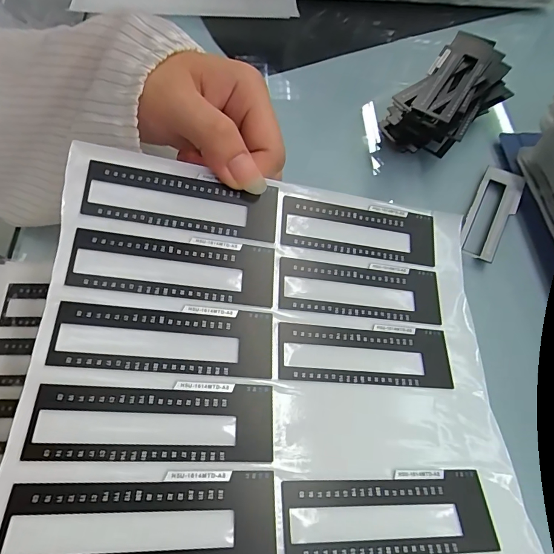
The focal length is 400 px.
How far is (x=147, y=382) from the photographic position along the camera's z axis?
0.157 m

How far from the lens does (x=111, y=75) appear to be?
192 mm

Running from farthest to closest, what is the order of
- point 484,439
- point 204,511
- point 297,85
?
point 297,85 > point 484,439 > point 204,511

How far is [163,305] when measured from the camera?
0.171 metres

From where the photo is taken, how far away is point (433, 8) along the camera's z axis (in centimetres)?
40.0

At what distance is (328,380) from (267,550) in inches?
2.67

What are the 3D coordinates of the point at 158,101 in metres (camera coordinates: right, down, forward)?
(-0.055, -0.081, 0.186)

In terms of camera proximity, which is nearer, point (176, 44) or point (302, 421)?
point (302, 421)

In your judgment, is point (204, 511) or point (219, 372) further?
point (219, 372)

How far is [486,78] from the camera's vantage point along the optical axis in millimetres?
284

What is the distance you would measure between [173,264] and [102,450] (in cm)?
7.7

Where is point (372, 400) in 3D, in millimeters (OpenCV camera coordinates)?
(43, 55, 179)

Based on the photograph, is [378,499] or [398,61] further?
[398,61]

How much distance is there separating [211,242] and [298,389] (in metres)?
0.076

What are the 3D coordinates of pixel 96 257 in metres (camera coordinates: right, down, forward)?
(-0.076, -0.008, 0.169)

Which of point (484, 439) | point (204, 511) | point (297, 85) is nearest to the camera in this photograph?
point (204, 511)

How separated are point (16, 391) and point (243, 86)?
0.192 m

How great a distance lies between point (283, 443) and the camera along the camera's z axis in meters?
0.161

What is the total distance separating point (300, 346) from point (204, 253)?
6.1cm

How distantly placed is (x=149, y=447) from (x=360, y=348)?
0.328ft

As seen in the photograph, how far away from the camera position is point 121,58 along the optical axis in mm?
194

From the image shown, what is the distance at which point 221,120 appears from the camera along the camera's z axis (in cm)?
18.2

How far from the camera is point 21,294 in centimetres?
22.9
